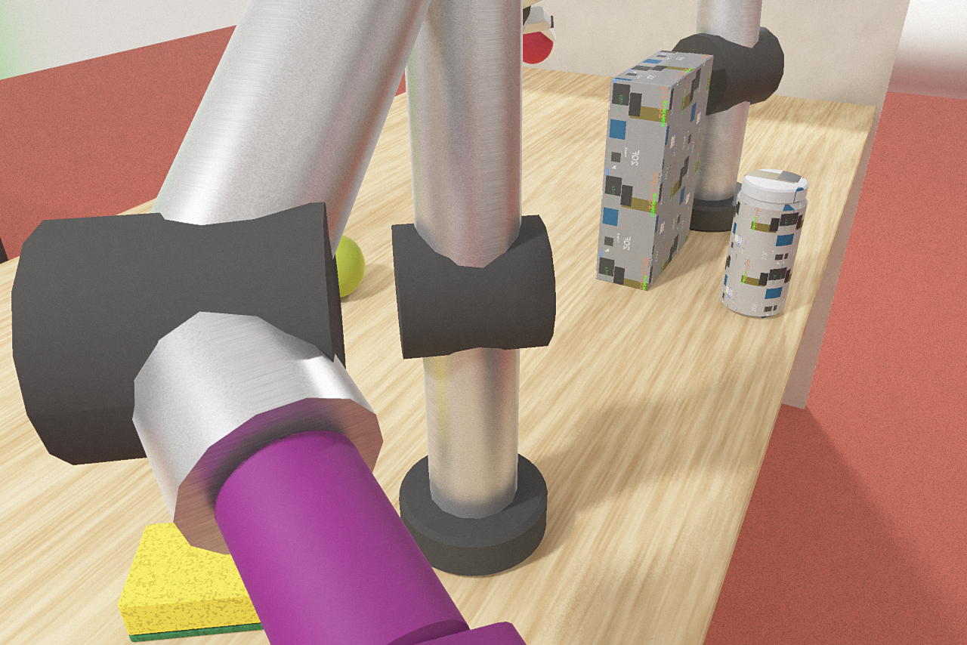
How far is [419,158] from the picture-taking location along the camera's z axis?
415 mm

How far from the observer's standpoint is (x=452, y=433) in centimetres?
49.2

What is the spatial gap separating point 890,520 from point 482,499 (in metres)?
1.374

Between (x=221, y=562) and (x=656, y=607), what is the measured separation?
0.928 ft

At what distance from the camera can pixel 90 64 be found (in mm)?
5200

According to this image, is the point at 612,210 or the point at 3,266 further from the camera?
the point at 3,266

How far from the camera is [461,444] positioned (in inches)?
19.43

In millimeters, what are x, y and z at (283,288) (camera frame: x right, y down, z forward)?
(-59, -10, 228)

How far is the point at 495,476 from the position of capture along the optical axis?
512mm

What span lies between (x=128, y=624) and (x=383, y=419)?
0.854 ft

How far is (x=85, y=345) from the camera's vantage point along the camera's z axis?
0.219 metres

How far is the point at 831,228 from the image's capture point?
3.345 feet

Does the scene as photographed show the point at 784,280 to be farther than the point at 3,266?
No

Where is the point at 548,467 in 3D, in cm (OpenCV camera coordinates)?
(5.2, 11.7, 62.1)

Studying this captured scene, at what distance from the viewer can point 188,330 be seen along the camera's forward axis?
22.1 centimetres

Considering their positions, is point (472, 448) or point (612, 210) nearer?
point (472, 448)

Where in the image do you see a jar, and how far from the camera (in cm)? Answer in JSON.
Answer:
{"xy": [764, 242], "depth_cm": 77.2}

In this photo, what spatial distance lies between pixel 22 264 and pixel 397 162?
1060mm
